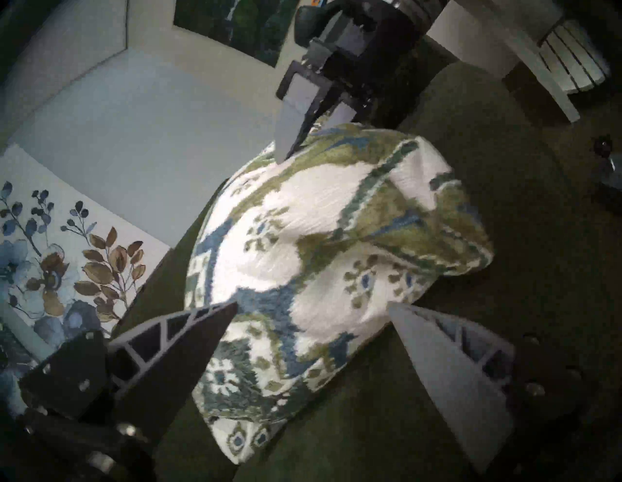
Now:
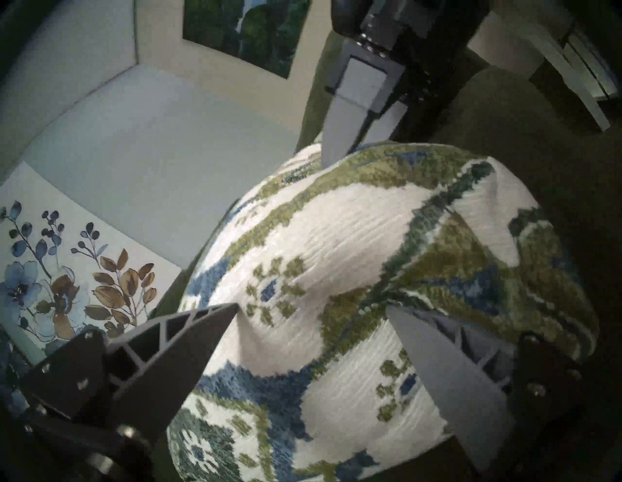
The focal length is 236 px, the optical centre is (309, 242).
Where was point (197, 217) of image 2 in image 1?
[184, 198]
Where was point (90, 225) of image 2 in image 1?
[80, 203]
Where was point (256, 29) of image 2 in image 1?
[246, 19]
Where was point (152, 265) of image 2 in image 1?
[140, 243]
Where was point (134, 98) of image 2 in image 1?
[123, 82]
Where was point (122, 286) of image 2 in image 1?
[111, 262]
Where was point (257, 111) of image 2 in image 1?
[244, 97]
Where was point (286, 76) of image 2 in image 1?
[273, 64]
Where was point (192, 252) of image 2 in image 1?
[179, 232]
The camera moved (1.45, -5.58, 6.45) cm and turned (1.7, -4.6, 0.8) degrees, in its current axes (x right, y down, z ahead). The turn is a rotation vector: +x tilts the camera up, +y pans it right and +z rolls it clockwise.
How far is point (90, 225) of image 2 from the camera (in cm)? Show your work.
Same point in image 1: (80, 203)
Lens distortion: too large to triangulate
Depth ≈ 90.4 cm
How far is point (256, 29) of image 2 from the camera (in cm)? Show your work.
Same point in image 1: (246, 19)
Lens distortion: too large to triangulate
Depth ≈ 115.8 cm
